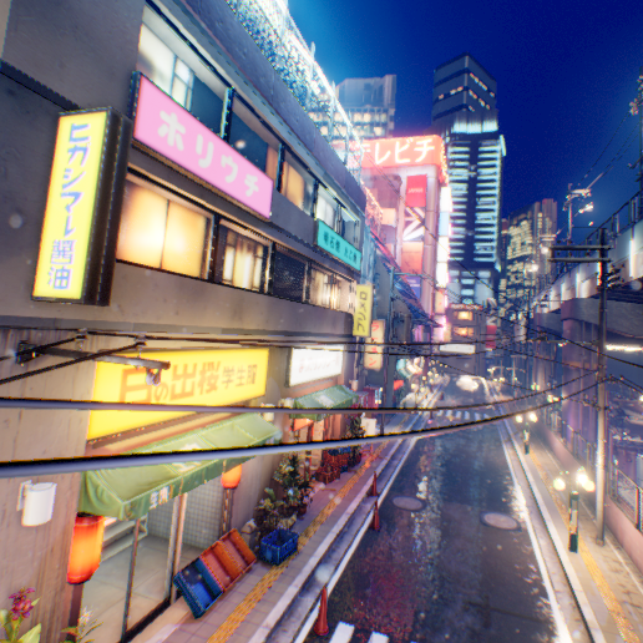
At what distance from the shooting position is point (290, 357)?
13191 mm

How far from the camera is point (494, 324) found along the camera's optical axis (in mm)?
72534

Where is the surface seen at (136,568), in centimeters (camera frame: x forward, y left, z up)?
(1019, 432, -578)

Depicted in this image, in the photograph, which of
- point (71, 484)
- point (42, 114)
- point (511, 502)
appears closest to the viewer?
point (42, 114)

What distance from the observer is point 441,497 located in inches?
622

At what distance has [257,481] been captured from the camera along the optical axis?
39.5 feet

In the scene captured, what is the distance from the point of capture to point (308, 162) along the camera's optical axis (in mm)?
12971

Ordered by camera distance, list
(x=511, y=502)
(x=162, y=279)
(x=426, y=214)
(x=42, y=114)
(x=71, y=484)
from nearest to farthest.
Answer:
(x=42, y=114) → (x=71, y=484) → (x=162, y=279) → (x=511, y=502) → (x=426, y=214)

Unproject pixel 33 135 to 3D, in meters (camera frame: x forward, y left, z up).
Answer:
(5.16, 3.65, 2.39)

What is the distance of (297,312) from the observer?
1304 cm

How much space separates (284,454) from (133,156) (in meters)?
10.00

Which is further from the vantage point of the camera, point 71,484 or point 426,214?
point 426,214

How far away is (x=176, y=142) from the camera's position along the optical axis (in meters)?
7.22

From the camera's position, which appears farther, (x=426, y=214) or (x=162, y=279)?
(x=426, y=214)

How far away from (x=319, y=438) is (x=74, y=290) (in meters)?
14.3

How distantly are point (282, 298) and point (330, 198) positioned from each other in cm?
621

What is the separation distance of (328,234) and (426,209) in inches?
1583

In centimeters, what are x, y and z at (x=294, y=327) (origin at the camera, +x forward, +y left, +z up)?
(1294, 83, -14)

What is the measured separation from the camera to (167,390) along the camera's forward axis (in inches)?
316

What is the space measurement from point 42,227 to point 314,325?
9840mm

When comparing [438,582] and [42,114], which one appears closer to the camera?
[42,114]

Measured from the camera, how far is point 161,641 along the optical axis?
8042mm

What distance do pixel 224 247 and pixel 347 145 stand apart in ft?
31.2
